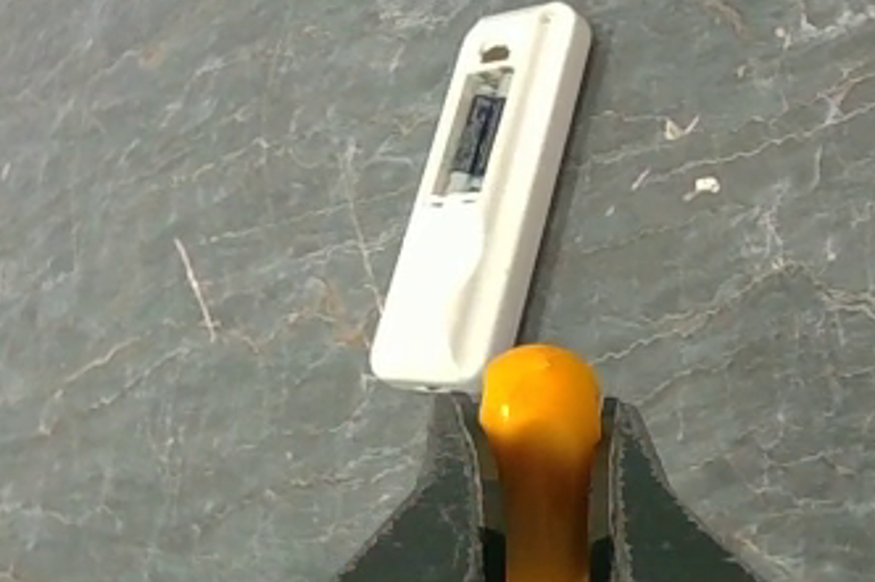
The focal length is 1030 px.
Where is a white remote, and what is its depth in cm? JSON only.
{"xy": [451, 314], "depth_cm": 30.2}
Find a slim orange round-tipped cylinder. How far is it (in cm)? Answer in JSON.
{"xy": [538, 406], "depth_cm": 12.3}
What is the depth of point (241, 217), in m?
0.420
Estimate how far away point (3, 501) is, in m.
0.439
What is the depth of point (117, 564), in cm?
37.8
